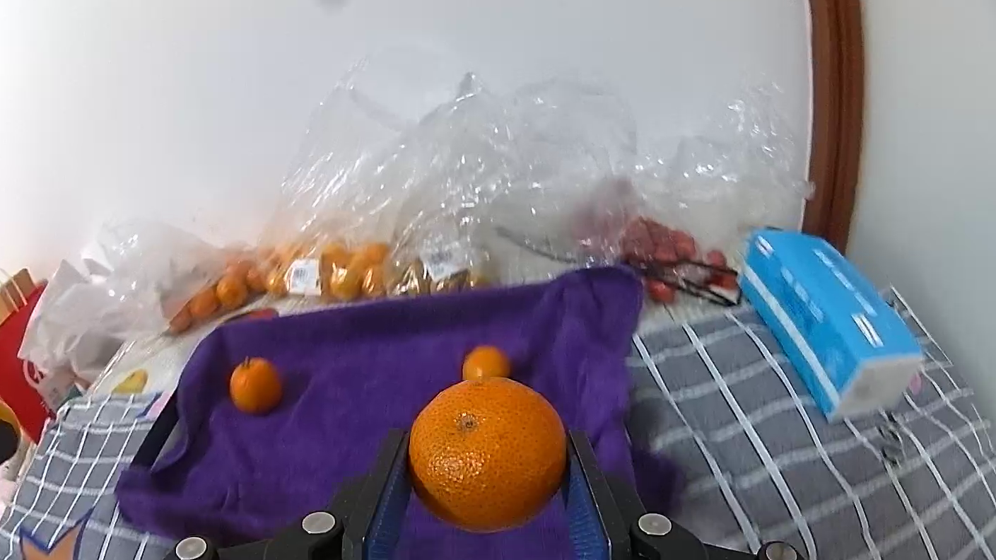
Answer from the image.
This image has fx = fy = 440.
<question>width of the larger orange at pixel column 488, row 440? I need it in centimetres. Reply in plain English.</question>
<answer>Looks like 3.9 cm.</answer>
<question>Compare the depth of the larger orange at pixel column 488, row 440 and the purple towel at pixel column 358, row 370; which is closer to the camera? Reply in plain English.</question>
<answer>Pretty sure it's the larger orange.</answer>
<question>Camera distance of the blue tissue pack at pixel column 850, row 344? I need it in centimetres. Reply in plain English.</question>
<answer>Its depth is about 19.4 cm.</answer>
